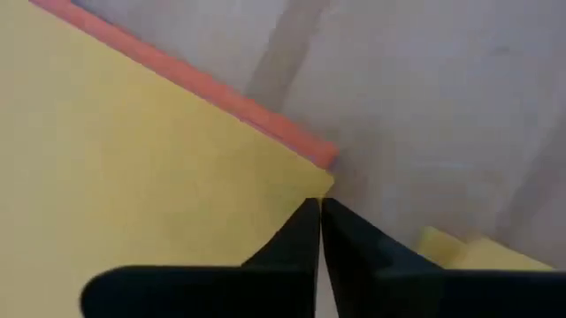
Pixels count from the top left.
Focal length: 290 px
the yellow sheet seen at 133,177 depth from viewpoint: 120 mm.
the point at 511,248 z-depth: 112 mm.
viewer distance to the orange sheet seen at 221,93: 115 mm.
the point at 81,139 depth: 121 mm.
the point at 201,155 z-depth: 117 mm.
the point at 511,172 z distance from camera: 110 mm.
